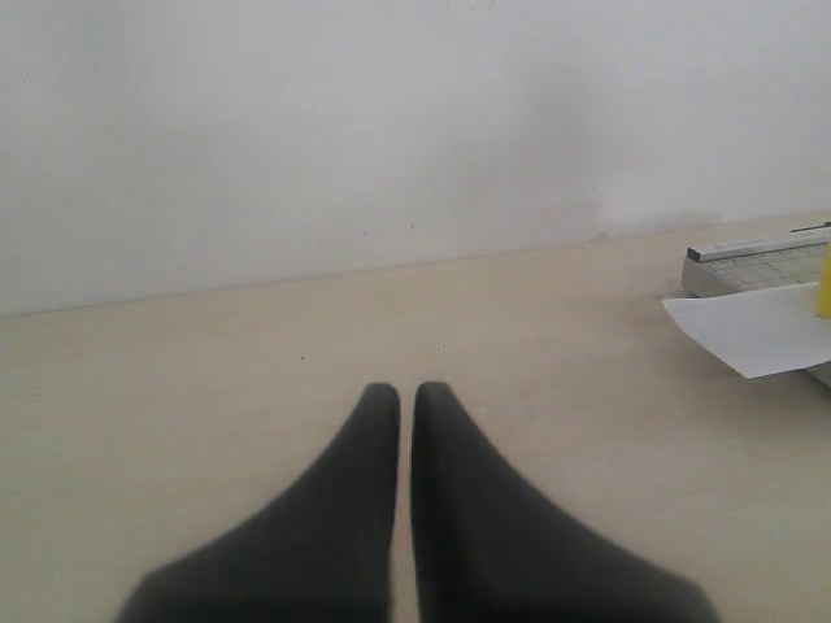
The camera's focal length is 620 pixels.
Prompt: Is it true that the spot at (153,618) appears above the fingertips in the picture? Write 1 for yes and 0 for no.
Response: 0.

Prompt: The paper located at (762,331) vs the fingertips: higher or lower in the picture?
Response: Higher.

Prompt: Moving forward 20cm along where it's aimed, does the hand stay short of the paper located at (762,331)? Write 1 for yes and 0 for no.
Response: 1

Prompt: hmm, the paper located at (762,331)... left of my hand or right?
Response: Right.

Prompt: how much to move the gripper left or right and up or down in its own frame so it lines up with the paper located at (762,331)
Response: Right by 27.4cm and down by 13.1cm.

